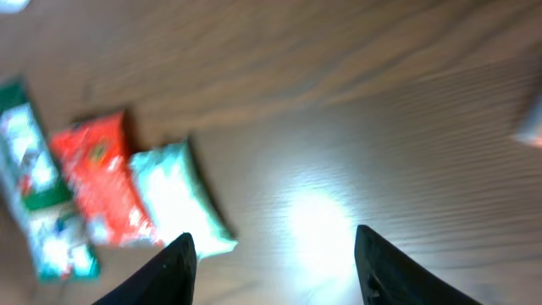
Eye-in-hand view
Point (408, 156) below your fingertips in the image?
no
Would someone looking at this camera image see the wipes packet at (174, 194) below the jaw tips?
no
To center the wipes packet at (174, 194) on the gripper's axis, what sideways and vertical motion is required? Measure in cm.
10.0 to the left and 8.9 down
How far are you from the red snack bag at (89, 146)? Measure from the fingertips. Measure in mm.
300
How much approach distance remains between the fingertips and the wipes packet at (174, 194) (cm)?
17.0
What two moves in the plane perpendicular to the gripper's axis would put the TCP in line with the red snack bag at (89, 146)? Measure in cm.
20.6 to the left and 5.3 down
